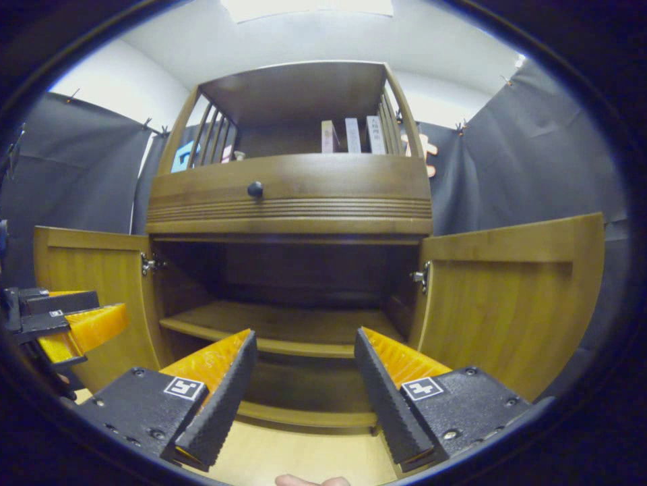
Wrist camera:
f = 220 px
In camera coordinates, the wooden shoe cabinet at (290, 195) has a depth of 32.9 centimeters.
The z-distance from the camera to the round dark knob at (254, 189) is 31.7 centimeters.
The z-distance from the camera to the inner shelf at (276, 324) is 45.6 centimeters.
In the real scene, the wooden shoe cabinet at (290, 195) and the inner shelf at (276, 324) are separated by 32.7 centimeters, point to point.
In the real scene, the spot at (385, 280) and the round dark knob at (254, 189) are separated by 47.9 centimeters, point to point.
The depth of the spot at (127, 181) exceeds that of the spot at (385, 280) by 17.8 centimeters.
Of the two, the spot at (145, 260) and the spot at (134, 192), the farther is the spot at (134, 192).
